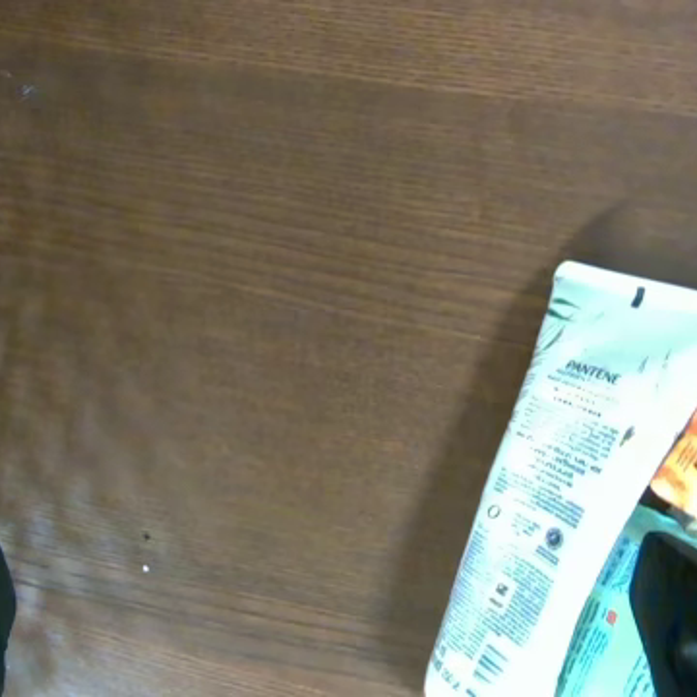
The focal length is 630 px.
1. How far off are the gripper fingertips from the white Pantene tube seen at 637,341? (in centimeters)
Approx. 18.0 centimeters
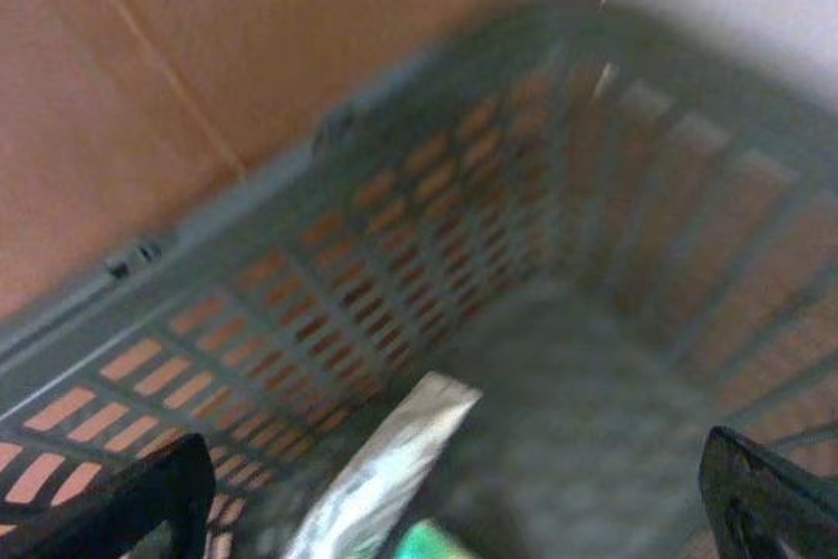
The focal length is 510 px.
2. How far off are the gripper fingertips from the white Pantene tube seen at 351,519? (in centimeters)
Approx. 28.7 centimeters
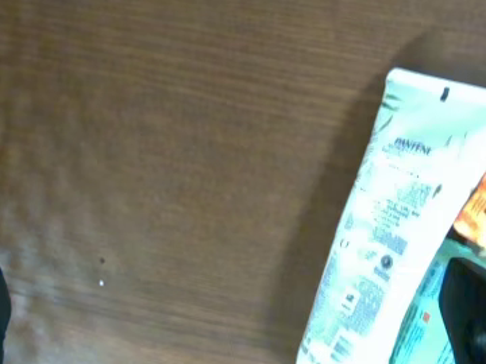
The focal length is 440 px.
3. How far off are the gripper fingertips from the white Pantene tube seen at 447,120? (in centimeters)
Approx. 18.2 centimeters
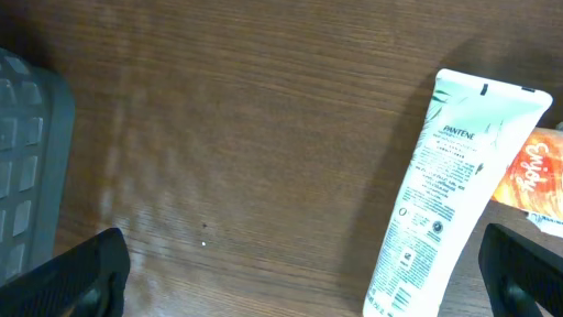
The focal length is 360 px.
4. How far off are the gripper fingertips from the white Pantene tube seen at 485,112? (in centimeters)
Approx. 18.2 centimeters
